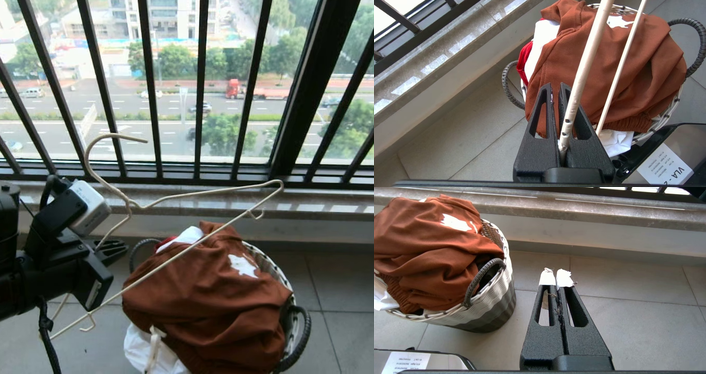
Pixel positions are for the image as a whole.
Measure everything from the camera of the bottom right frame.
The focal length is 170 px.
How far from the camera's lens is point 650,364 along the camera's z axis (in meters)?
0.66

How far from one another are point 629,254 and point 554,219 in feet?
1.43

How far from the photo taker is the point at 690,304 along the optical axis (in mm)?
792

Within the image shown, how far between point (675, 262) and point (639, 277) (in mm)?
220

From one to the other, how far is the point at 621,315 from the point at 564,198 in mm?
565

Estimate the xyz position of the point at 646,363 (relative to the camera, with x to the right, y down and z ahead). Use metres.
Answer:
(0.405, 0.323, 0.659)

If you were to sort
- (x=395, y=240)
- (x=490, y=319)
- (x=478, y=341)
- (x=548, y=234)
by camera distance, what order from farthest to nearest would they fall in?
(x=548, y=234) → (x=478, y=341) → (x=490, y=319) → (x=395, y=240)

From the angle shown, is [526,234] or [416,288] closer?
[416,288]

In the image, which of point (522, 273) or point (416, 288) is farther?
point (522, 273)

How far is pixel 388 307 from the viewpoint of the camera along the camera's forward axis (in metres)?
0.39

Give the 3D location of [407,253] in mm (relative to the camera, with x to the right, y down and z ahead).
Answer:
(-290, -59, 360)

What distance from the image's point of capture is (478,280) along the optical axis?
0.35 m

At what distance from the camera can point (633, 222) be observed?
2.250 feet

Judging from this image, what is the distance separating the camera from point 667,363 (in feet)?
2.17

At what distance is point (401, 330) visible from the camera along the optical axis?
694 millimetres

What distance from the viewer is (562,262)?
0.89m

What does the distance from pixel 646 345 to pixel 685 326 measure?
0.701 feet

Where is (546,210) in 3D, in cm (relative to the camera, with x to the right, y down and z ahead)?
(1.7, -28.2, 68.5)

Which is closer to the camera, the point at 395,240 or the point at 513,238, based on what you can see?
the point at 395,240

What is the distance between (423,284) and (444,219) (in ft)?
0.56

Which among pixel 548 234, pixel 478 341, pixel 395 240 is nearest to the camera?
pixel 395 240

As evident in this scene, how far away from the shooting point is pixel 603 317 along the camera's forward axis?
74.4cm

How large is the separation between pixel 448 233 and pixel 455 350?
19.29 inches
